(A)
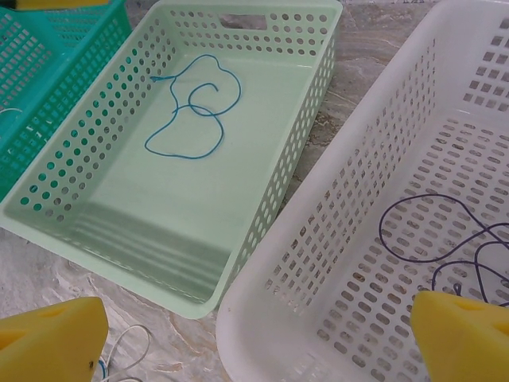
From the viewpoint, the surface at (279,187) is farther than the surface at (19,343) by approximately 222mm.
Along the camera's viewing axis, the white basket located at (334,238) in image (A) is 252mm out.
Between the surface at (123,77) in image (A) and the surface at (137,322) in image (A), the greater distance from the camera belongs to the surface at (123,77) in image (A).
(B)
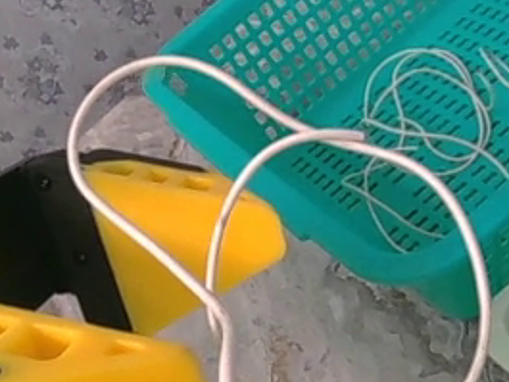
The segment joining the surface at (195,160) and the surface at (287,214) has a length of 237mm.
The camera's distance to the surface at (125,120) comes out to 641mm.
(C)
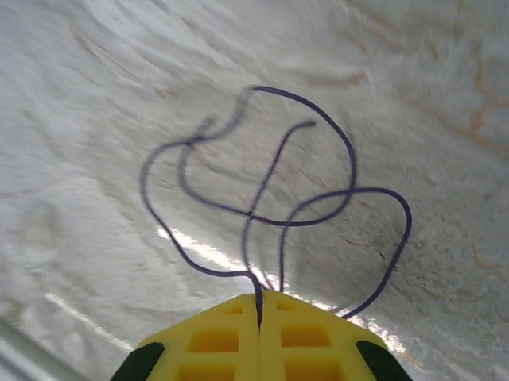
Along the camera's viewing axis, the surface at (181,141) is 150mm out.
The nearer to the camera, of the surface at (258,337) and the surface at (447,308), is the surface at (258,337).
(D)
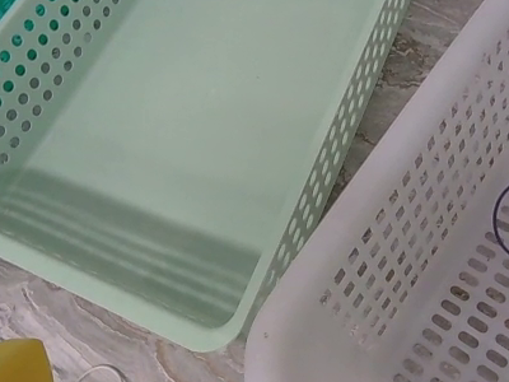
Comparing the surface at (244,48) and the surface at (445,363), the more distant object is the surface at (244,48).
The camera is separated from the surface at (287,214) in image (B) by 335mm.
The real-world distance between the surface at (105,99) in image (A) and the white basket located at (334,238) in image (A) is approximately 312mm.
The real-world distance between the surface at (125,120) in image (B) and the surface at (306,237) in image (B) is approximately 350mm.
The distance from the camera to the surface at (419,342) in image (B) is 386mm.
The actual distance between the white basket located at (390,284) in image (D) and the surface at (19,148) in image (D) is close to 292mm.
